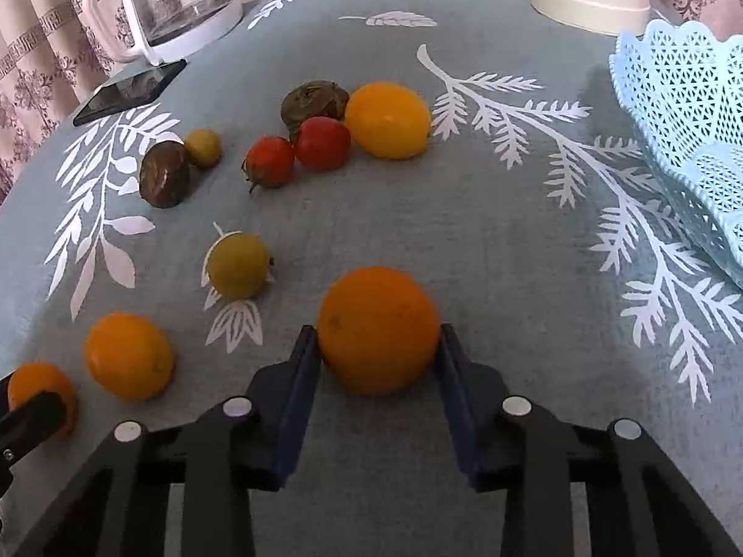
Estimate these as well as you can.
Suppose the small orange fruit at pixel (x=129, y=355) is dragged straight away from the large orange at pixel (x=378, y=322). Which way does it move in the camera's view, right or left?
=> left
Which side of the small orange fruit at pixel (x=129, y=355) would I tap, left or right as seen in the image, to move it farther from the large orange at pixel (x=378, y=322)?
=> right
